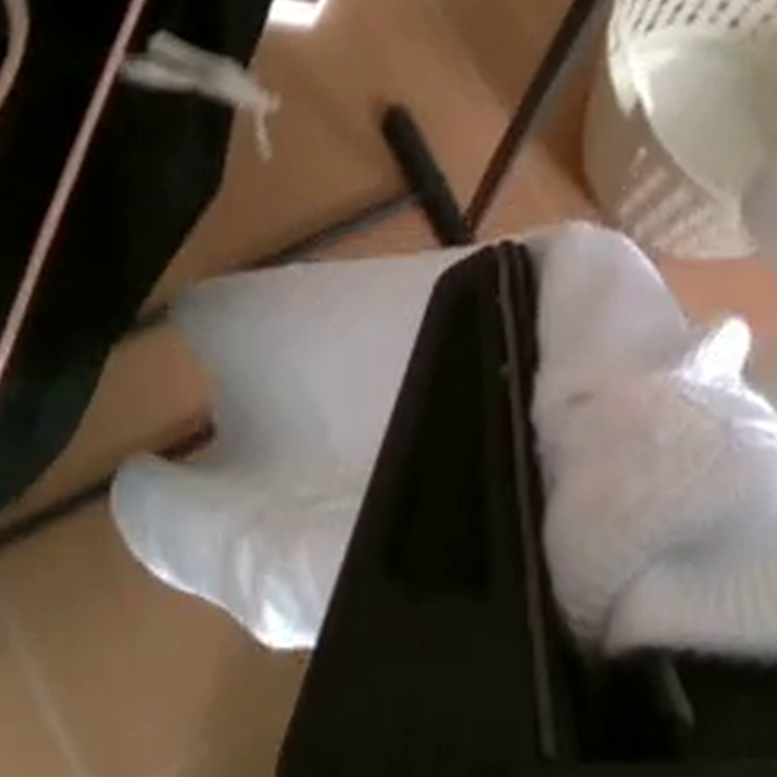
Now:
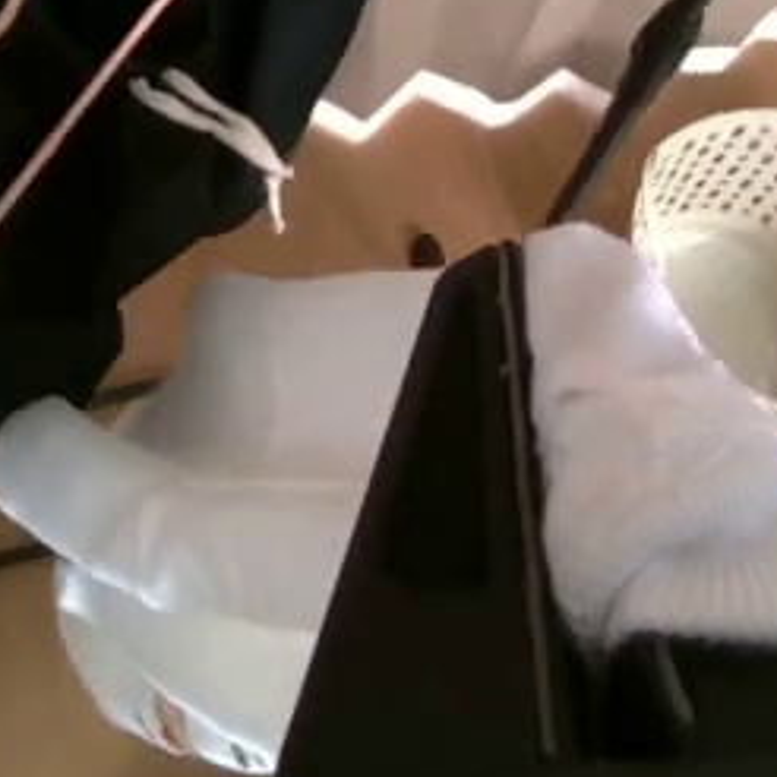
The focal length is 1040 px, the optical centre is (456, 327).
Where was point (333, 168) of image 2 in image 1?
[293, 61]
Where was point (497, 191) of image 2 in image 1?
[451, 35]
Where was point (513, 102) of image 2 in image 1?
out of view
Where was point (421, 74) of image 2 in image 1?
out of view
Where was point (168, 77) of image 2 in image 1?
[152, 44]
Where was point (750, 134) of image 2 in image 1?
out of view
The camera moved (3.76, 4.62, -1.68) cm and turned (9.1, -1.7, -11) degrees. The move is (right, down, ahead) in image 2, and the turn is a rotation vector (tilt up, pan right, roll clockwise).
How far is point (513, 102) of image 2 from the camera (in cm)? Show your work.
Match in image 1: out of view, so can't triangulate
Estimated depth ≈ 157.7 cm
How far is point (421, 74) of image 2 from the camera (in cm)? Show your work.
Match in image 1: out of view, so can't triangulate
Estimated depth ≈ 150.5 cm
